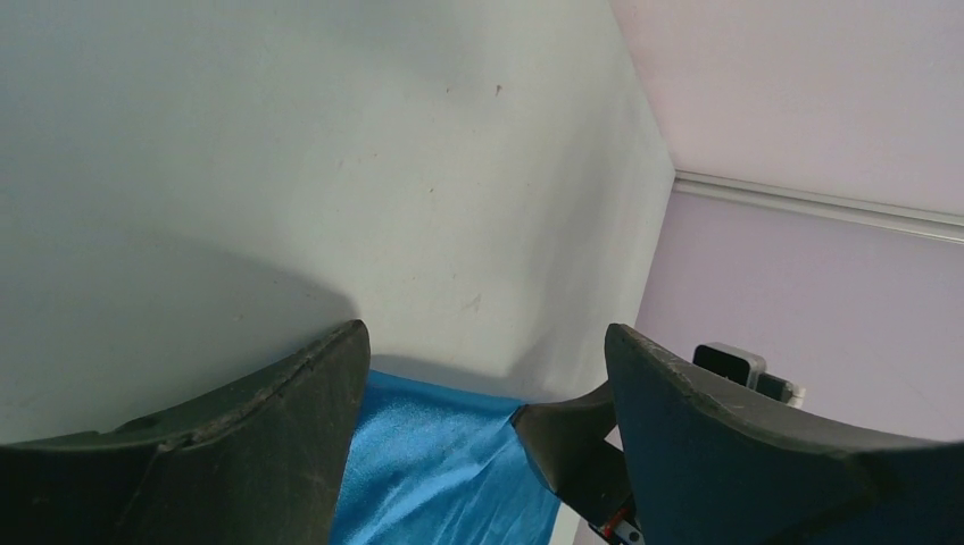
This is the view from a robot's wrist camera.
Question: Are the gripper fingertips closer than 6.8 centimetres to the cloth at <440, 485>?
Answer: No

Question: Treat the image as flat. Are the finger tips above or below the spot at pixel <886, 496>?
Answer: Above

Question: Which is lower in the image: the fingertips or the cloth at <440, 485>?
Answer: The cloth at <440, 485>

